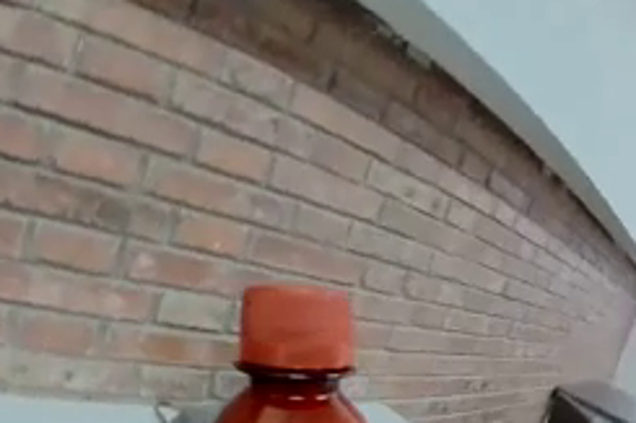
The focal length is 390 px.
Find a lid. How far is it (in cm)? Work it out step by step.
Position in the image: (289, 325)
Opposite edges: (242, 328), (351, 328)
Size in the image = 351 - 242 = 109 px
True size ~ 3.1 cm
Depth = focal length * true size / size in the image = 390 * 3.1 / 109 = 11.1 cm
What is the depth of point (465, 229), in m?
0.865
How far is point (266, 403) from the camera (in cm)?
10.6
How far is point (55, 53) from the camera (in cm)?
40.8
